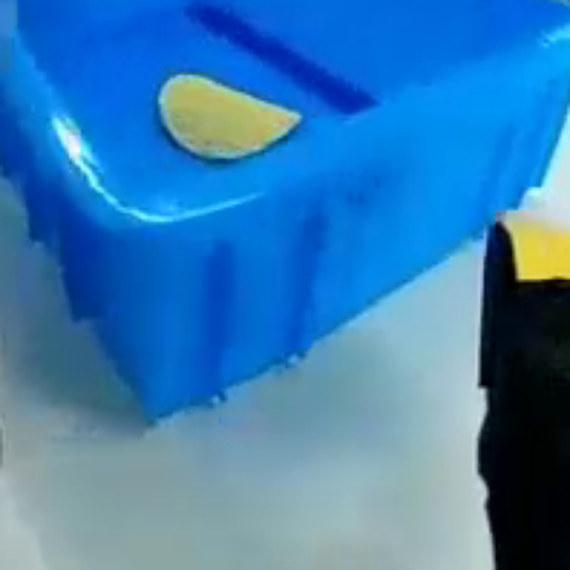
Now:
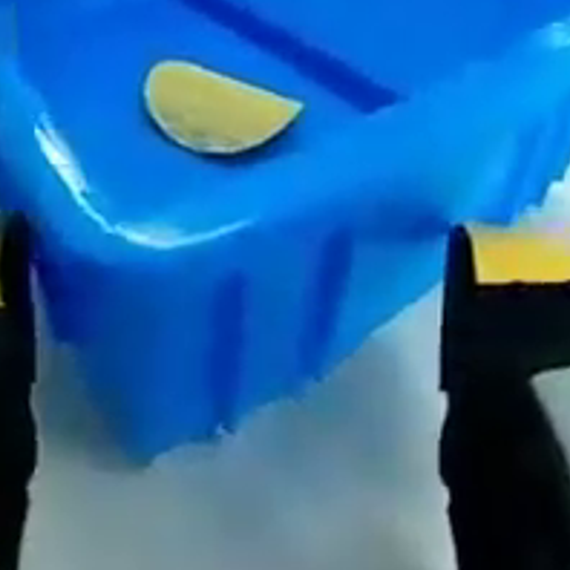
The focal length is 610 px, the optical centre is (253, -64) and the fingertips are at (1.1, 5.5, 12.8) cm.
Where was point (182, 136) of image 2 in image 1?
[192, 144]
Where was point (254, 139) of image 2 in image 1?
[255, 146]
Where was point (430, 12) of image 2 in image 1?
[405, 28]
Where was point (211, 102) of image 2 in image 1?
[219, 113]
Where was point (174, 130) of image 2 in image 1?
[185, 139]
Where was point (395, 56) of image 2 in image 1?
[381, 66]
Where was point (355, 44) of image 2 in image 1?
[346, 57]
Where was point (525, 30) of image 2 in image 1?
[499, 44]
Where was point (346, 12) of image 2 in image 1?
[334, 27]
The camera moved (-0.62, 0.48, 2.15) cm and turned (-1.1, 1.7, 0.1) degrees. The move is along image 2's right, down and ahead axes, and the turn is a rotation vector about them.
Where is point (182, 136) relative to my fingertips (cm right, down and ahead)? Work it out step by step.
Same point in image 1: (192, 144)
Lens distortion: small
Corrected for the turn = (192, 144) rotated by (1.1, -1.7, -0.1) degrees = (174, 132)
Shift in x = 174 − 182 = -8 px, too small to triangulate
Estimated depth ≈ 18.9 cm
Right of the camera ≈ -2.3 cm
Down from the camera ≈ 6.5 cm
Offset = (right, down, depth) − fingertips = (-2.3, 6.5, 18.9) − (1.1, 5.5, 12.8) = (-3.4, 1.0, 6.1) cm
Between the fingers? no
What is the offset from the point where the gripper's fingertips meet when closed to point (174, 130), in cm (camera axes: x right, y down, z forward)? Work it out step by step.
Same point in image 1: (185, 139)
Lens distortion: too large to triangulate
Estimated depth ≈ 19.0 cm
Right of the camera ≈ -2.6 cm
Down from the camera ≈ 6.3 cm
Offset = (right, down, depth) − fingertips = (-2.6, 6.3, 19.0) − (1.1, 5.5, 12.8) = (-3.7, 0.8, 6.2) cm
Between the fingers? no
